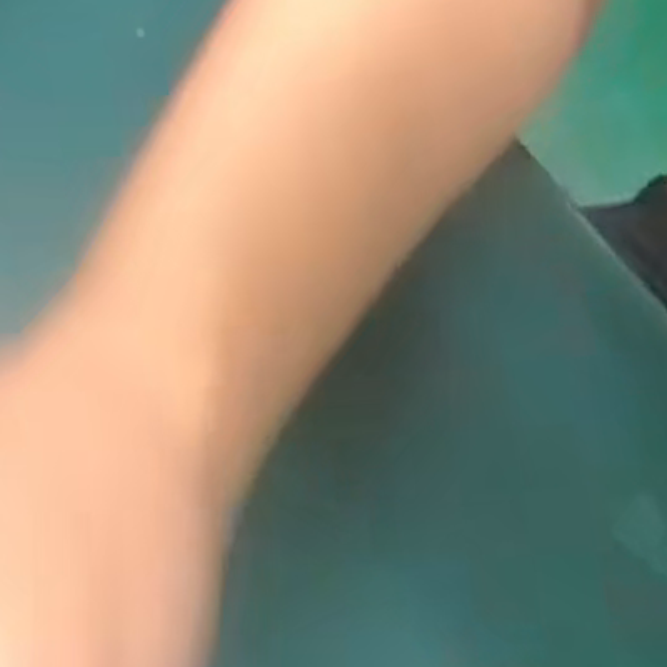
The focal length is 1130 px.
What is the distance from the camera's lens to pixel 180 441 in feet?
0.552

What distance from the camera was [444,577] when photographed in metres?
0.305

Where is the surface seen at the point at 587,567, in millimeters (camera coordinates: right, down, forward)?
(62, 57, 299)

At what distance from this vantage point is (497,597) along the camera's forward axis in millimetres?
303

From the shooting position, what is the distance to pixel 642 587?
0.293 m

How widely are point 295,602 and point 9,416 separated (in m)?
0.165

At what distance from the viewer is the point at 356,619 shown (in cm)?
30.5

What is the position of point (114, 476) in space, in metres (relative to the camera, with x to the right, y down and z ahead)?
(-0.030, 0.019, 0.154)

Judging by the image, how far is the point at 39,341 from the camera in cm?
17.8

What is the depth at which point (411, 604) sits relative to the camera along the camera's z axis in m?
0.305

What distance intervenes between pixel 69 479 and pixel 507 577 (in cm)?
17.8

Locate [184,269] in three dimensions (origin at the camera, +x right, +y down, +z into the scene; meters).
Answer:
(-0.026, -0.011, 0.194)

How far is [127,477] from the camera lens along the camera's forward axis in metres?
0.155

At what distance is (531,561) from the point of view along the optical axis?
30.2 centimetres
